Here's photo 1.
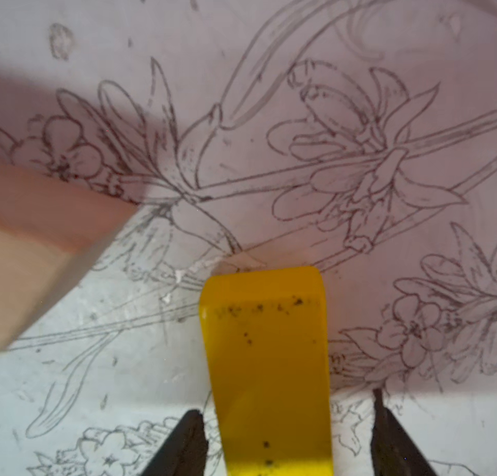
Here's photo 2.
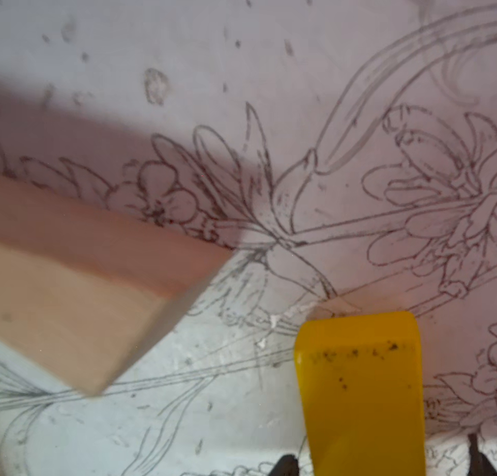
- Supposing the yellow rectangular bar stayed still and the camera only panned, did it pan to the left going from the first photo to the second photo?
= yes
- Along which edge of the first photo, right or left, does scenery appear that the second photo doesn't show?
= right
